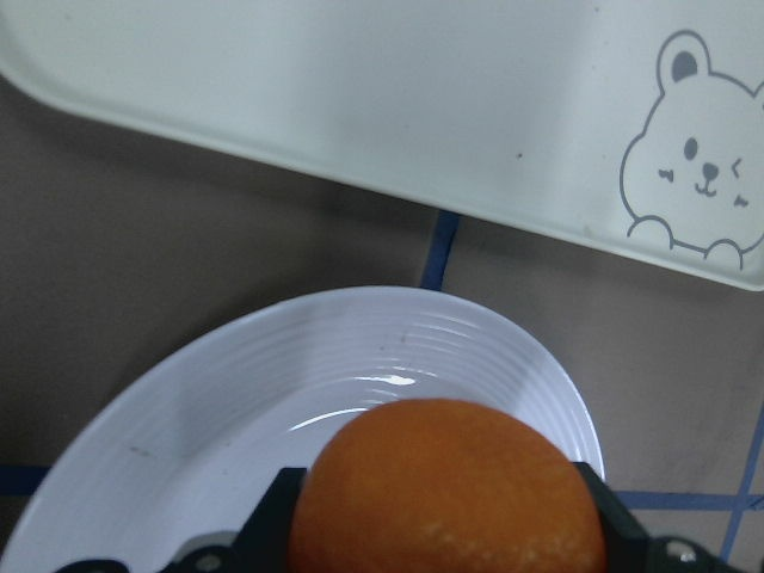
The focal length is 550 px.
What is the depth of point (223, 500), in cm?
18.5
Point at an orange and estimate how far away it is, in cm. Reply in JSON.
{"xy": [447, 490], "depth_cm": 13.2}
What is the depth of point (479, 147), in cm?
20.7
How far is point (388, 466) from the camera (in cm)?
13.8
